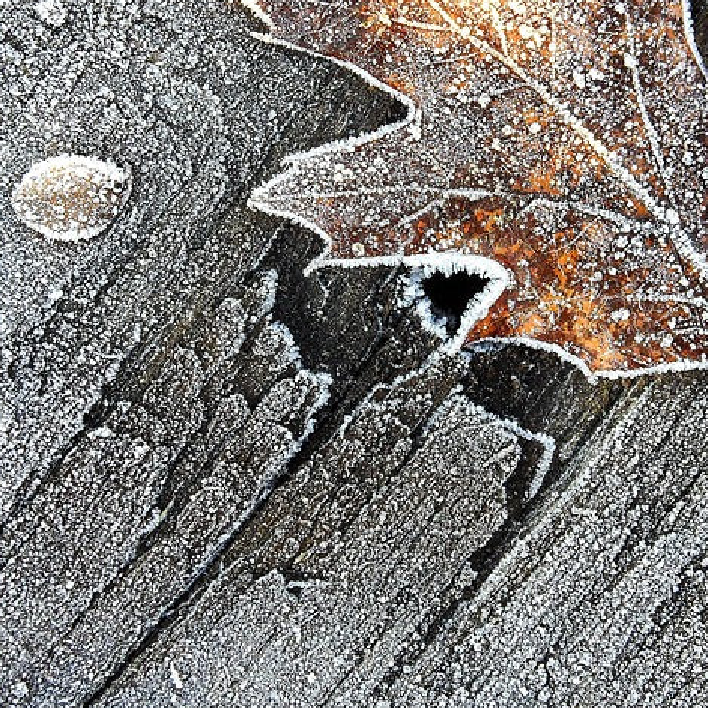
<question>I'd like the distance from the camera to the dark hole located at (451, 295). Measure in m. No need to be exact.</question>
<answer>Depth: 0.22 meters.</answer>
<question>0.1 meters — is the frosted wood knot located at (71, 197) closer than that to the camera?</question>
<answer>No.</answer>
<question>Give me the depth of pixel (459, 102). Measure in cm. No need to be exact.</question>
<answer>About 21 centimeters from the camera.</answer>
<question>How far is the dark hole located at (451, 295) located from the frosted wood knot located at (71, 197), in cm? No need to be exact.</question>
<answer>Just about 6 centimeters.</answer>
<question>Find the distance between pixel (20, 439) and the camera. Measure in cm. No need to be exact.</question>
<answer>22 centimeters from the camera.</answer>
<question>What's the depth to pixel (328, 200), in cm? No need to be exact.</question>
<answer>I'd estimate 21 centimeters.</answer>
